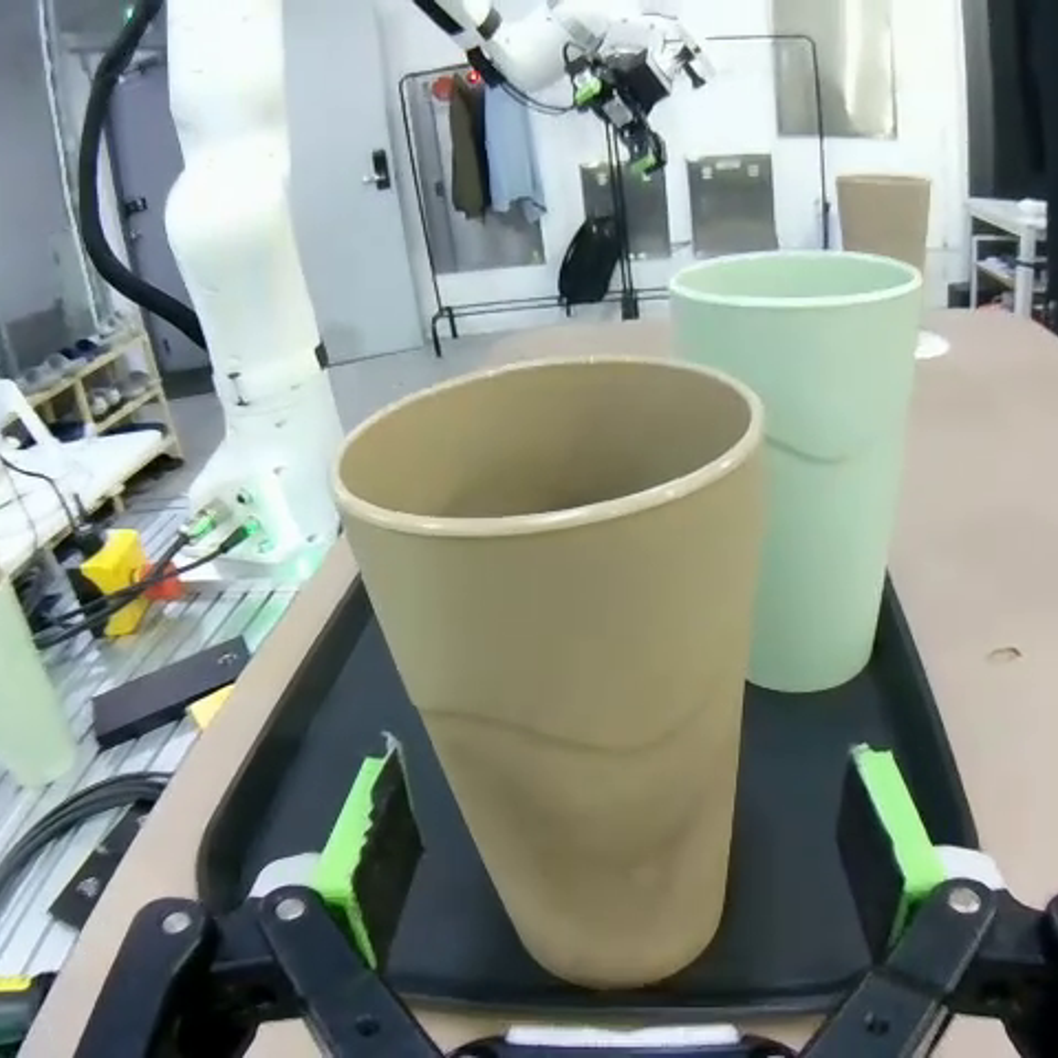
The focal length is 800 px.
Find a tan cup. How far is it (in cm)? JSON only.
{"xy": [556, 516], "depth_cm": 11.8}
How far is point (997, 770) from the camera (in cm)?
26.4
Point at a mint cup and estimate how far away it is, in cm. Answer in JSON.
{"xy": [816, 329], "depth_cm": 22.3}
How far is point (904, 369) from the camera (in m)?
0.242
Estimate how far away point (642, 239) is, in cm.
375.6
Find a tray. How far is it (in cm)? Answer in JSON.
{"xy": [787, 953], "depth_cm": 20.9}
